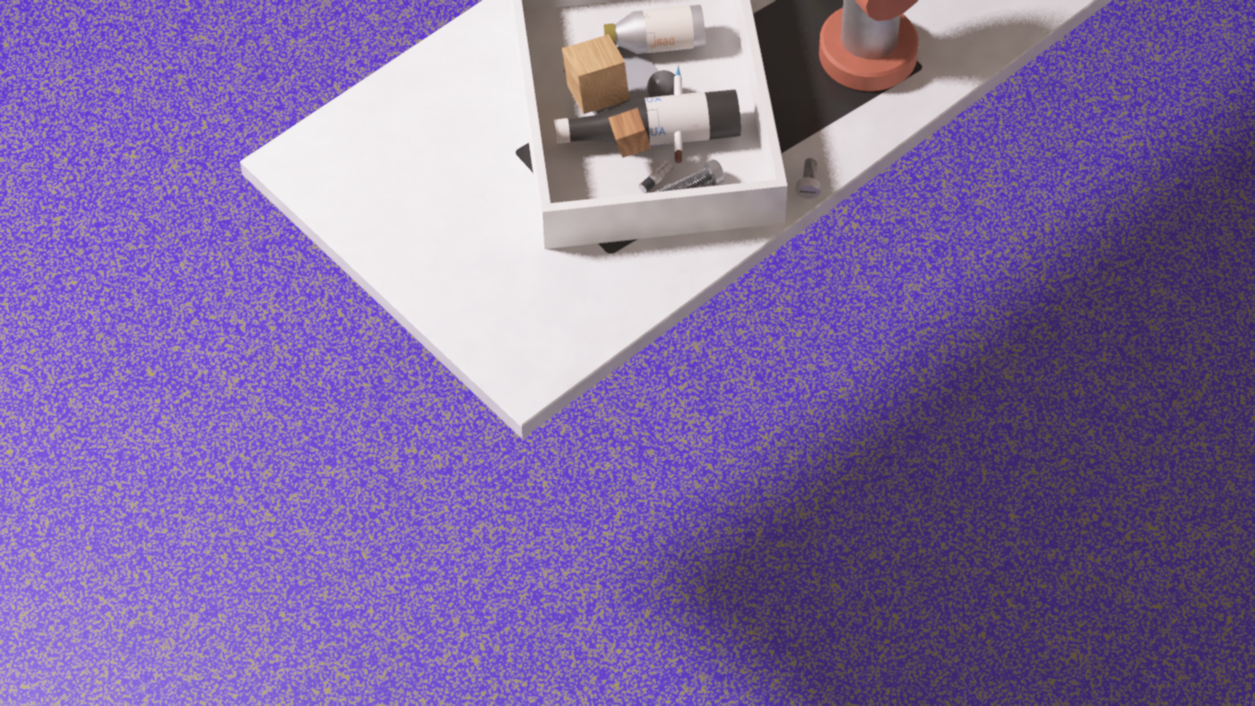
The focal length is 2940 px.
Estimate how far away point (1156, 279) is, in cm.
463.4
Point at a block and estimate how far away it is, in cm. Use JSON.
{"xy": [629, 133], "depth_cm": 360.9}
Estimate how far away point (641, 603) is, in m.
4.30
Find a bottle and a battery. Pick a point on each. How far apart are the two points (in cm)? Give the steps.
Bottle: at (660, 30), depth: about 374.9 cm
Battery: at (655, 176), depth: about 366.0 cm
Difference in the image plane: about 19.3 cm
Depth difference = 374.9 - 366.0 = 8.9 cm
Total distance = sqrt(difference in the image plane^2 + depth difference^2) = sqrt(19.3^2 + 8.9^2) = 21.3 cm
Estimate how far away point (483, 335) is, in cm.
354.3
